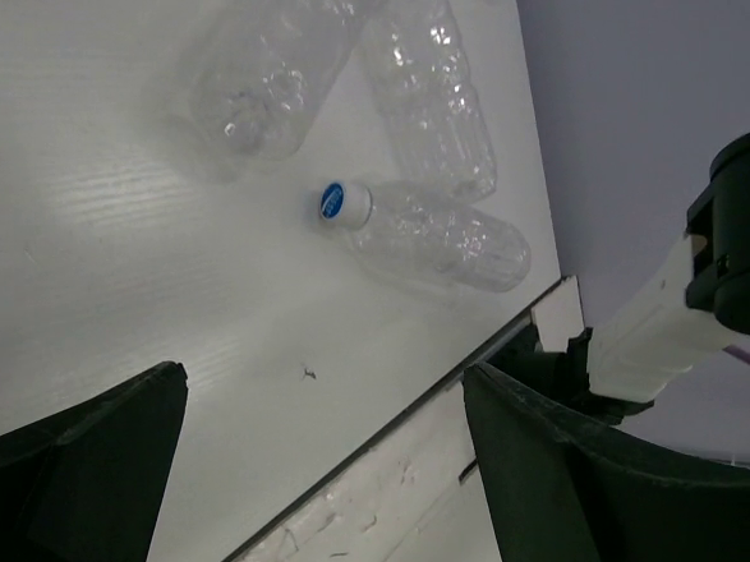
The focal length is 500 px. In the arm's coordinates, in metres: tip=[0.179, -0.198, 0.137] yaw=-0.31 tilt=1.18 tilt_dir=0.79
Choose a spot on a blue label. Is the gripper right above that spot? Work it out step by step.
Blue label: pixel (334, 194)
Spot straight below the gripper: (120, 364)
Gap right in the image ≈ 0.138 m
Gap up in the image ≈ 0.114 m
Image right, in the arm's axes = (cos(yaw), sin(yaw)) = (cos(-0.31), sin(-0.31)) = (0.952, -0.305)
Image up, in the arm's axes = (-sin(yaw), cos(yaw)) = (0.305, 0.952)
Move = gap right × image right + gap up × image up = 0.138 × (0.952, -0.305) + 0.114 × (0.305, 0.952) = (0.166, 0.066) m
Goal = tip + move = (0.179, -0.198) + (0.166, 0.066) = (0.345, -0.132) m
Distance to move = √(0.166² + 0.066²) = 0.179 m
Lined up (within 0.02 m)? 0.179 ≥ 0.02, so no
